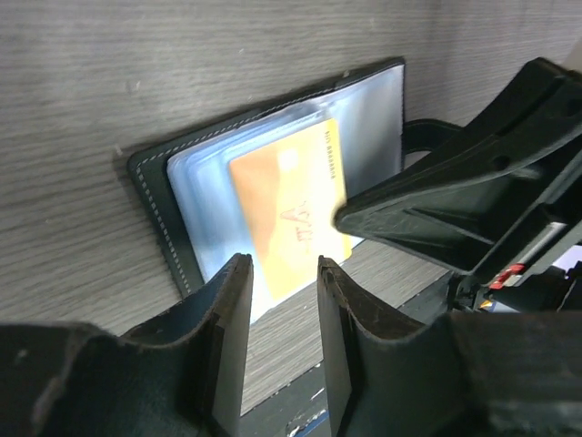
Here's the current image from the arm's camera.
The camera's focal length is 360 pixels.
viewer distance to the point at [369, 76]: 18cm
the point at [518, 281] depth: 18cm
distance from camera to the point at [79, 75]: 11cm
